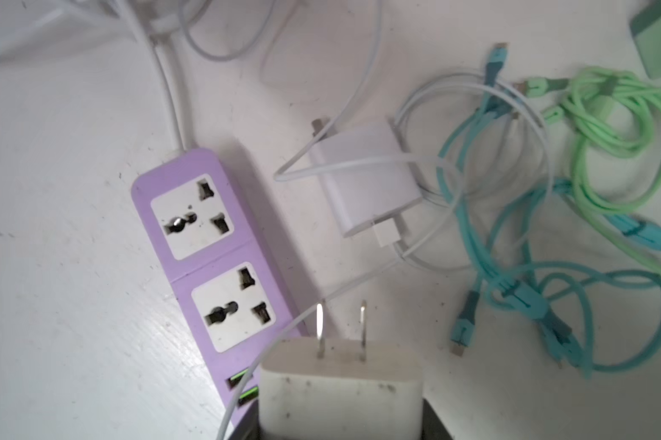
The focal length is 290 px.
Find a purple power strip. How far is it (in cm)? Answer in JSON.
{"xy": [240, 247], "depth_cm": 15.0}
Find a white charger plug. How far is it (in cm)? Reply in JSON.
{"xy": [370, 193], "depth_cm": 16.1}
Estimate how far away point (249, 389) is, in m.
0.14
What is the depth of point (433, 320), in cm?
18.4
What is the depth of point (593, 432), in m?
0.18
